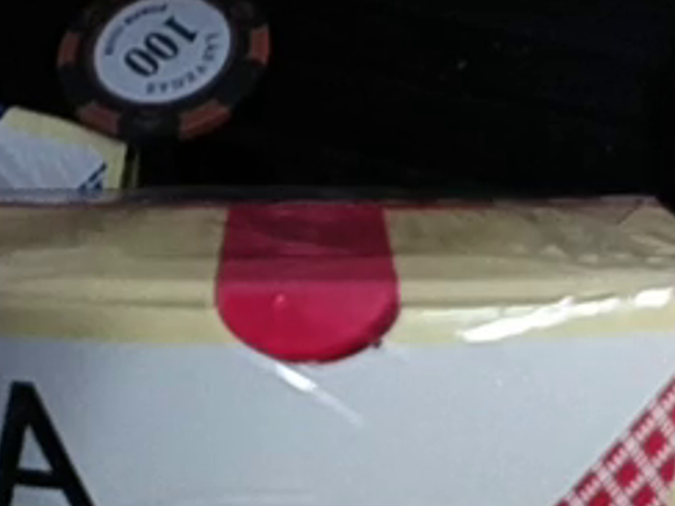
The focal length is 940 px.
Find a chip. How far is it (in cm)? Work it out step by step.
Pixel: (167, 48)
Opposite edges: (56, 62), (269, 52)
Size in the image = sqrt((269 - 56)^2 + (62 - 52)^2) = 213 px
Physical size: about 4.0 cm
Depth = focal length * physical size / size in the image = 940 * 4.0 / 213 = 17.7 cm
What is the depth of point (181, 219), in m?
0.075
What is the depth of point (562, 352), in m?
0.064
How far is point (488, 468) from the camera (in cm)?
6.5
